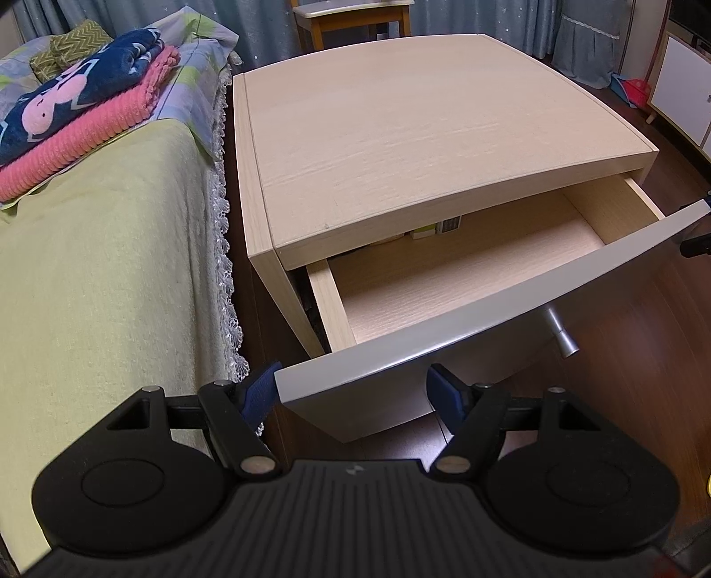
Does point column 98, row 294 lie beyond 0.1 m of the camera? yes
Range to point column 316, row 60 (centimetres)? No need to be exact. 39 cm
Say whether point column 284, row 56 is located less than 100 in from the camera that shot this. yes
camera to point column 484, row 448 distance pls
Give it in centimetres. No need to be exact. 6 cm
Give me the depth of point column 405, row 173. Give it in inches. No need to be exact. 9 in
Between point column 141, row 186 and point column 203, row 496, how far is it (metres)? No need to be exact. 0.49 m
